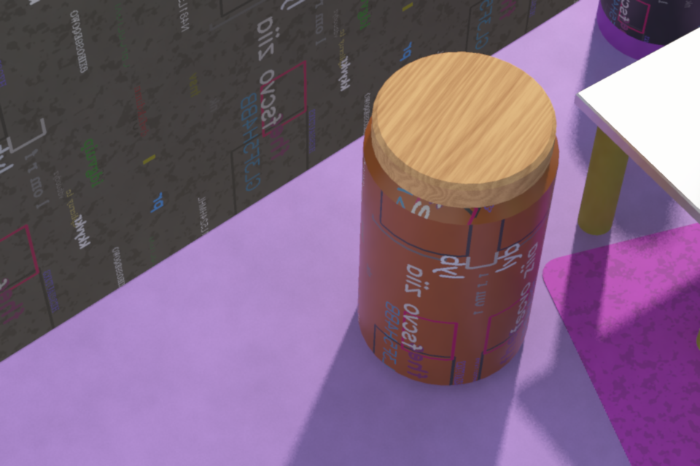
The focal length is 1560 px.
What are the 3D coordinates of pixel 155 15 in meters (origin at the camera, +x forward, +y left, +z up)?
(0.958, 0.119, 0.134)

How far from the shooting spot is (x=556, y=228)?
2.606 feet

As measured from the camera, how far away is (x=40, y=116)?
947 millimetres

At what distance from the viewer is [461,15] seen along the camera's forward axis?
1.201 m

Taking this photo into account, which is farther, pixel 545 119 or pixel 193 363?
pixel 193 363

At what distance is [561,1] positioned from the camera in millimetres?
1293

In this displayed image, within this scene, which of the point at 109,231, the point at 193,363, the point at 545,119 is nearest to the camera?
the point at 545,119

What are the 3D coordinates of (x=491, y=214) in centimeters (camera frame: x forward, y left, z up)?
(63.2, -5.7, 0.8)

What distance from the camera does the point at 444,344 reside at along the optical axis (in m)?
0.702

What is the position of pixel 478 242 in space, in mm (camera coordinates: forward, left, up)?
(642, -53, -4)

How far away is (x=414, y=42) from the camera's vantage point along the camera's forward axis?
3.871 feet

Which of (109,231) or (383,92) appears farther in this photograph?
(109,231)

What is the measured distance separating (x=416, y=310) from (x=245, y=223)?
14.1 centimetres

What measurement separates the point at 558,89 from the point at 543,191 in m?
0.222

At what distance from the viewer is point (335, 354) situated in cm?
74.6

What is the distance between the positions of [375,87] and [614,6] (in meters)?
0.353

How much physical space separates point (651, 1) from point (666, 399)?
224mm

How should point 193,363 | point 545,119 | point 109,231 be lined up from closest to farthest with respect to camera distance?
point 545,119
point 193,363
point 109,231

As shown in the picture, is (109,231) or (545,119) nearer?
(545,119)

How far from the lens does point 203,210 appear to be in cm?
113.5

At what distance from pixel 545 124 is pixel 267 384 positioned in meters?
0.192

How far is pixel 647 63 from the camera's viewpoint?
0.728 metres

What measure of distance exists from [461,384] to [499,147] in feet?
0.476
